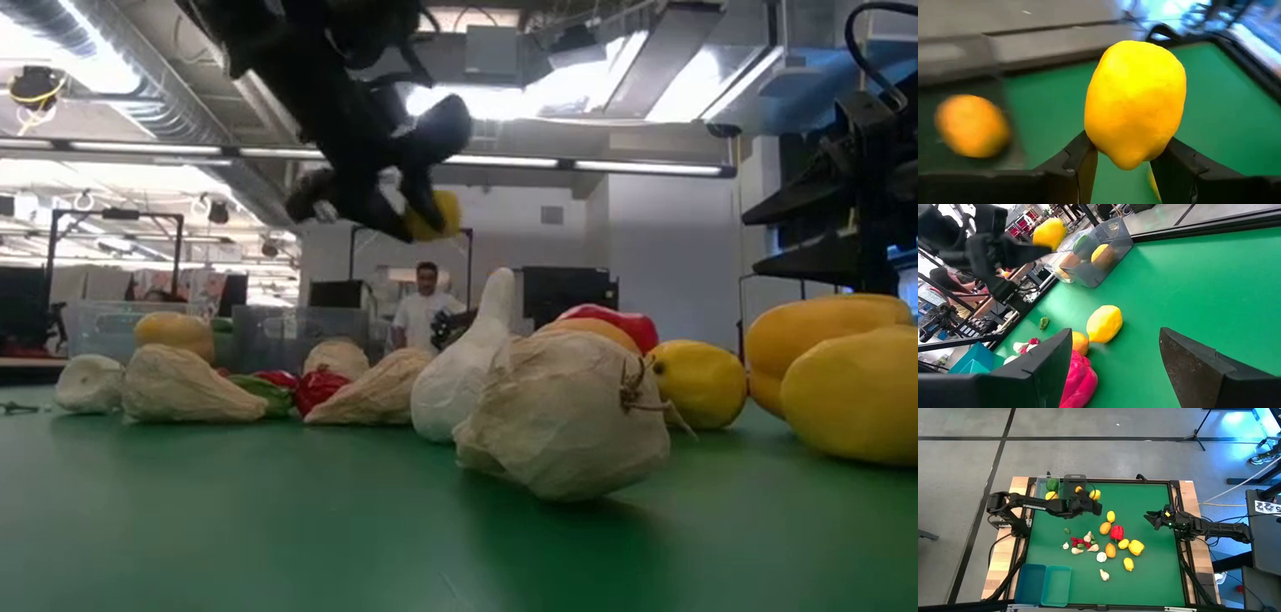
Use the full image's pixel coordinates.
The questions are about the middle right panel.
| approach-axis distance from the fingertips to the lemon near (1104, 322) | 0.182 meters |
